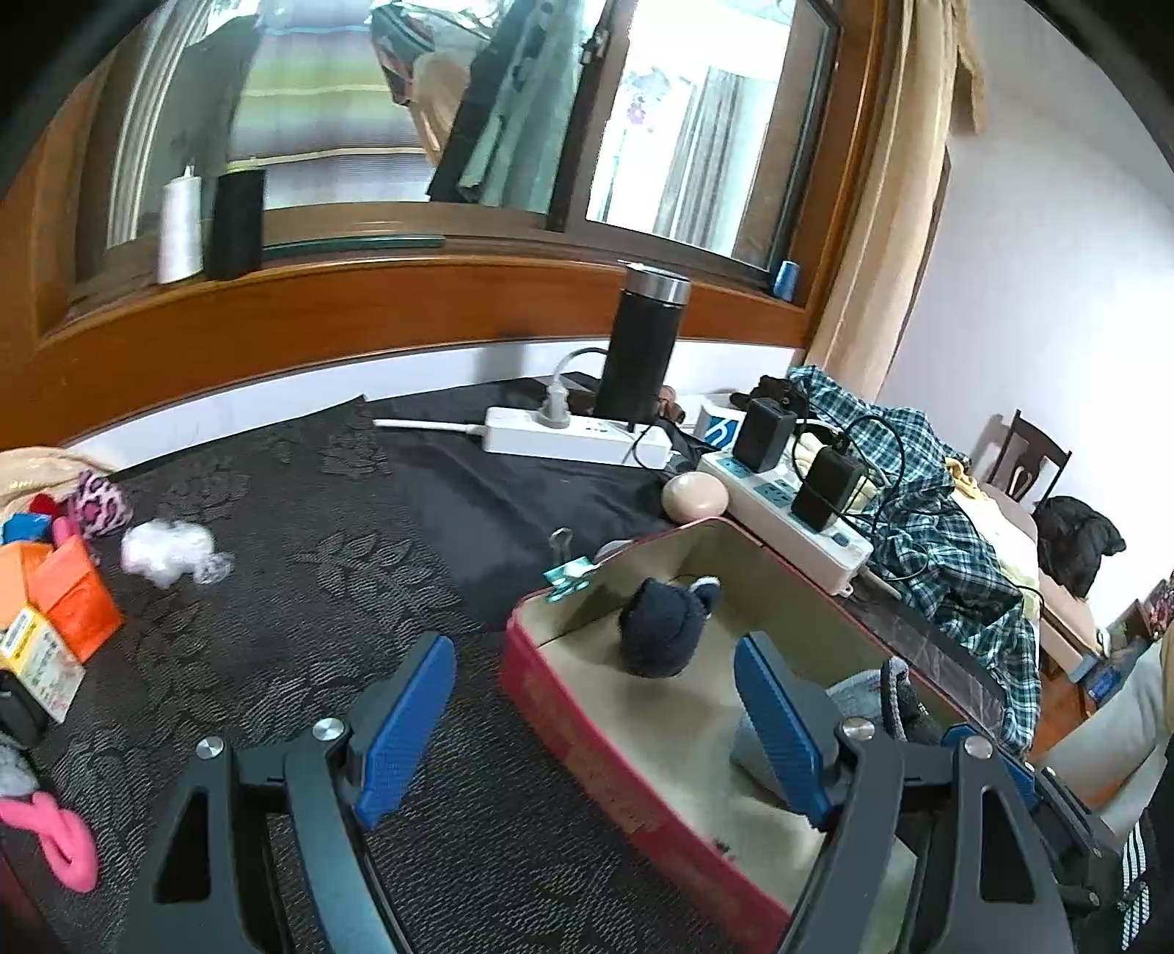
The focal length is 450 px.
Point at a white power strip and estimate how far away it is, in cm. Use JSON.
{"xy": [511, 428], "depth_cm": 41.8}
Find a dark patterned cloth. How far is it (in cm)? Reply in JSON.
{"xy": [495, 856], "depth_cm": 15.6}
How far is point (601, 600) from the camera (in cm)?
27.1
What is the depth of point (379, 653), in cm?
22.8
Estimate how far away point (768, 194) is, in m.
0.904
